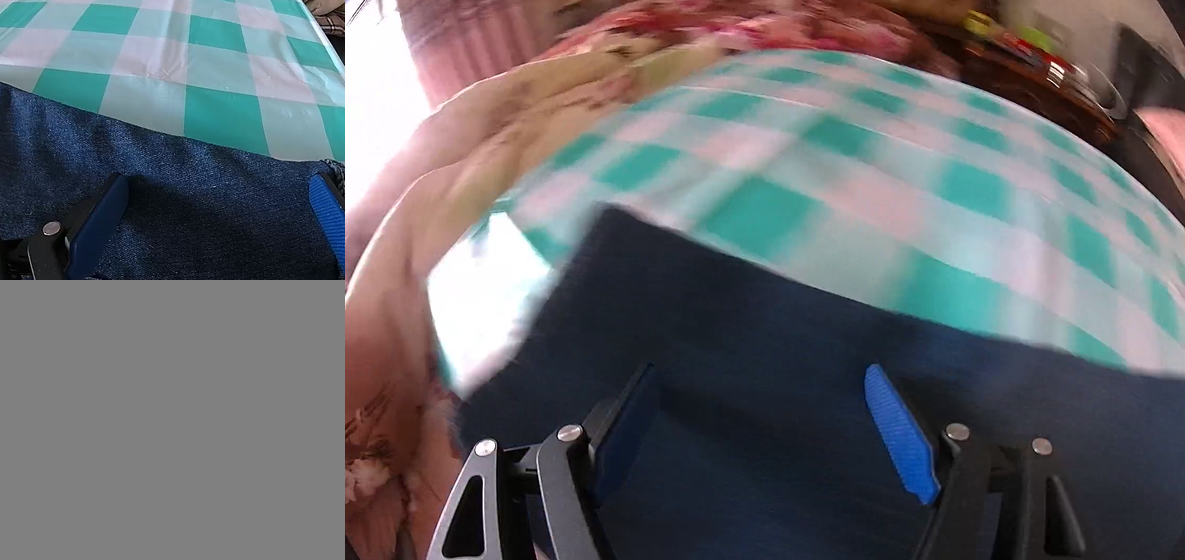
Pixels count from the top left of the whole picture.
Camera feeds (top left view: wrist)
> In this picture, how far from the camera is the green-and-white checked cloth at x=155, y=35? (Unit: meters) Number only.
0.213
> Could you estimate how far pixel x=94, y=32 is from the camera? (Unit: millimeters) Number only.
207
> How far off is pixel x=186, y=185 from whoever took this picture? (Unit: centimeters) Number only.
11.1
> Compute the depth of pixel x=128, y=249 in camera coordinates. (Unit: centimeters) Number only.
9.9
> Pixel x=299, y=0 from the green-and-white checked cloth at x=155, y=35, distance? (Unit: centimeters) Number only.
25.8
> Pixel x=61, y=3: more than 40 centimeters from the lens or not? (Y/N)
N
